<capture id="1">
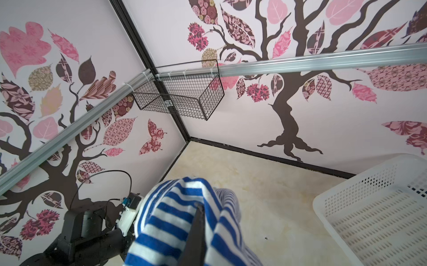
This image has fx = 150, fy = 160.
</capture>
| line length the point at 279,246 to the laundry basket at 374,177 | 35.3 cm. |
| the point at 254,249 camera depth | 48.6 cm. |
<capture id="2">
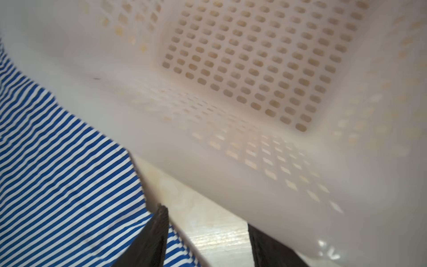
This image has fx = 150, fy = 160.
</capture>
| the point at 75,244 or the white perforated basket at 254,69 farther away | The point at 75,244. |
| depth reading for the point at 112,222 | 20.0 cm. |
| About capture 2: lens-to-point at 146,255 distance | 6.3 cm. |
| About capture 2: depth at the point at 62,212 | 21.6 cm. |
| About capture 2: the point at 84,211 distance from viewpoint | 20.8 cm. |
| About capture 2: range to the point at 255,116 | 15.9 cm. |
